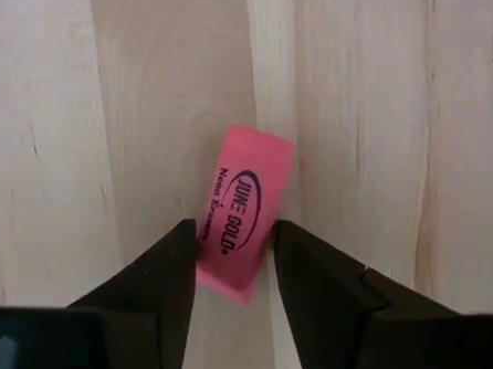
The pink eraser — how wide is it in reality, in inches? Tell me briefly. I'd say 0.7in.
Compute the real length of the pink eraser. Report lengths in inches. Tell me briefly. 1.8in, roughly.
